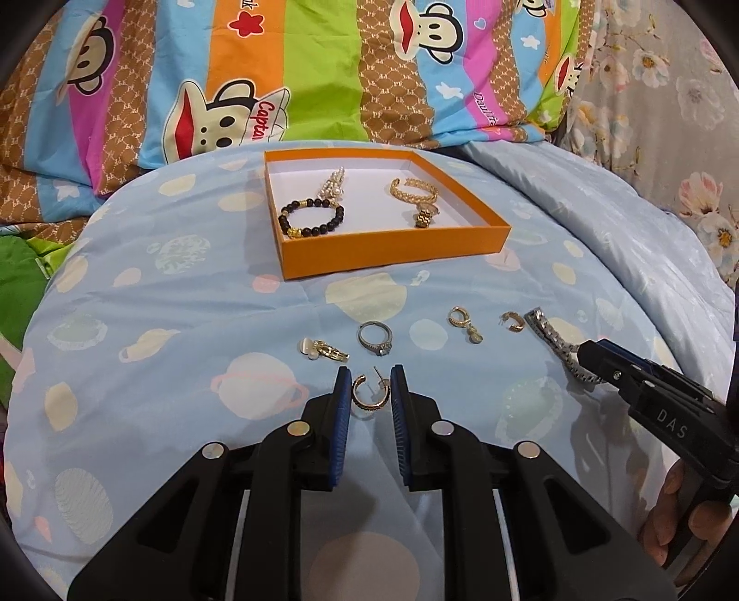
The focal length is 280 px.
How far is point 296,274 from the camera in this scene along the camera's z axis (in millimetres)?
190

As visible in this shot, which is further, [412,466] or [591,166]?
[591,166]

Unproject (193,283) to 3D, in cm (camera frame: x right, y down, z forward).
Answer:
(-12.8, -1.2, 17.8)

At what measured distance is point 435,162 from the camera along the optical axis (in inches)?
17.17

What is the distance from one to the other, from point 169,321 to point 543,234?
40.5cm

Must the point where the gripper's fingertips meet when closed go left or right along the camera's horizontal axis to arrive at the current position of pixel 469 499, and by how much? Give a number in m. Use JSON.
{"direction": "right", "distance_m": 0.022}

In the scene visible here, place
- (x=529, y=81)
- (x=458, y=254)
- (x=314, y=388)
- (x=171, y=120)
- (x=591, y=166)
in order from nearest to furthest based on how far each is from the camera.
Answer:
(x=314, y=388)
(x=458, y=254)
(x=171, y=120)
(x=529, y=81)
(x=591, y=166)

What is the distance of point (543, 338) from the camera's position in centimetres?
18.7

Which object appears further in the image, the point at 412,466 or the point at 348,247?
the point at 348,247

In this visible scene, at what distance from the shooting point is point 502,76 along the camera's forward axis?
0.534 metres

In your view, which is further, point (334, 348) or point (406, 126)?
point (406, 126)

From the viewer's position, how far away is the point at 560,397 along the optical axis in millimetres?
152

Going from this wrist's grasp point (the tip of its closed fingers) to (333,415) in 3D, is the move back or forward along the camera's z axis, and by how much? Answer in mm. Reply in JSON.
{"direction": "back", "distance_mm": 49}

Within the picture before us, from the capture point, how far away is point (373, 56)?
407 millimetres

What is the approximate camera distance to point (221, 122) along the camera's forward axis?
0.337m

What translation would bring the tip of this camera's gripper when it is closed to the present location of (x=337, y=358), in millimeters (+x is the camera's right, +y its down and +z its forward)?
(-17, -2, 25)

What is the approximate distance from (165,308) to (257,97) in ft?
1.277

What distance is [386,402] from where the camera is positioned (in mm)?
142

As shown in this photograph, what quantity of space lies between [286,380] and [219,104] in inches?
17.21

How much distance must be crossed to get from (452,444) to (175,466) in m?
0.127

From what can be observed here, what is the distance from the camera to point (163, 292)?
16.7 cm

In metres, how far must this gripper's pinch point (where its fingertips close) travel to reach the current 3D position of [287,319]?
0.067

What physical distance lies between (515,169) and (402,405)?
484 mm

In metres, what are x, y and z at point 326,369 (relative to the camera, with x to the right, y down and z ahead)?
(-0.023, 0.038, 0.151)

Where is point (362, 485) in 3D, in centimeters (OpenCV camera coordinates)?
(-0.3, 8.5, 11.0)

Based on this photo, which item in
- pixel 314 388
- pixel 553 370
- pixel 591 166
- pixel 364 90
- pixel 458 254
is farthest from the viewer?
pixel 591 166
